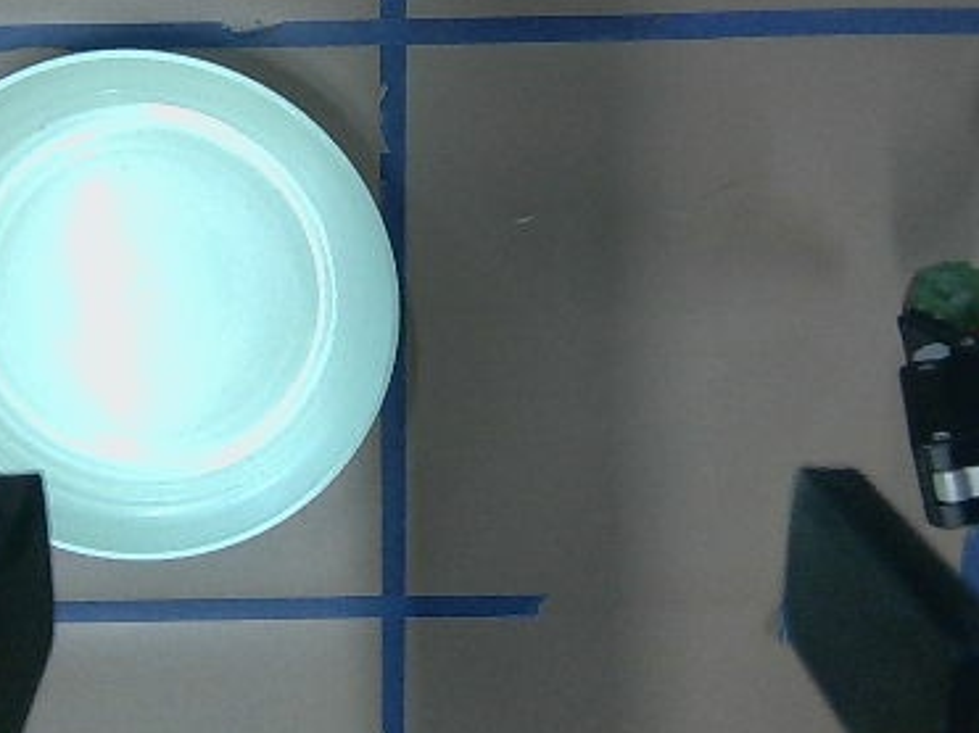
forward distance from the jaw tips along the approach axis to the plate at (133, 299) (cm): 31.3
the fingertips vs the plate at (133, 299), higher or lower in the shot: lower
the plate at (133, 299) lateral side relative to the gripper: left
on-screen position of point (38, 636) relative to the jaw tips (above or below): below
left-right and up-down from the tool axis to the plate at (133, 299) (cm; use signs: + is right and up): [-9.4, -6.2]
